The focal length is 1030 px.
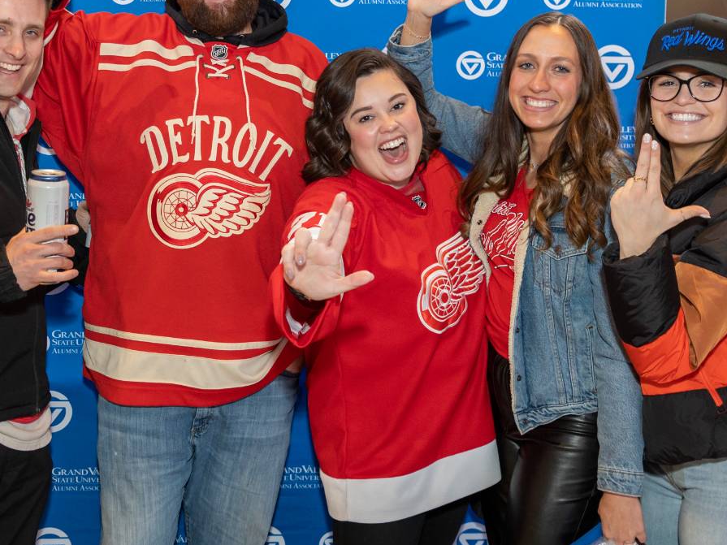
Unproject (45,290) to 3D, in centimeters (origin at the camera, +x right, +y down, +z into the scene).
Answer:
(-65, 4, 207)

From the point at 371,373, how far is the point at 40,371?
0.69 m

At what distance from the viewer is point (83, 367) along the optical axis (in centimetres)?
267

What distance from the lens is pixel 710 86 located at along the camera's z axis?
2132 mm

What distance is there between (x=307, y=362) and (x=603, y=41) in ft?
3.89

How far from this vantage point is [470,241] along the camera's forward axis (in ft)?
7.68

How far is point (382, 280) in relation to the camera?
85.3 inches

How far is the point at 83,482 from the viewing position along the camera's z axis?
274cm

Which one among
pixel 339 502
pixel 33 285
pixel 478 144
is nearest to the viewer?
pixel 33 285

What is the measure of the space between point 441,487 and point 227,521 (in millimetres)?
524

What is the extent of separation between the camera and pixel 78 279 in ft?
8.28

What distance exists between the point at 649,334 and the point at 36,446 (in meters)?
1.23

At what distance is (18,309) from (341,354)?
0.67 metres

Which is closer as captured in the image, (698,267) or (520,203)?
(698,267)

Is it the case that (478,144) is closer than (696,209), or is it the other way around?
(696,209)

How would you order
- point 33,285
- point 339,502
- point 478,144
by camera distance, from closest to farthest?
point 33,285
point 339,502
point 478,144

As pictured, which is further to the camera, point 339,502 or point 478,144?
point 478,144

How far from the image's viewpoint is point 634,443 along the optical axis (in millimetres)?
2185

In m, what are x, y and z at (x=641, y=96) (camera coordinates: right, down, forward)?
(0.60, -0.39, 2.30)

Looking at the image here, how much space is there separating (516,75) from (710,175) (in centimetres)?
47

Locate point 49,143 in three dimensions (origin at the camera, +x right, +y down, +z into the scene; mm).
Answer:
(-765, -314, 2451)

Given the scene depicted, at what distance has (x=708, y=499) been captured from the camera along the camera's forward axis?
84.0 inches

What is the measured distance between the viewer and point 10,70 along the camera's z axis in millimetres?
2004
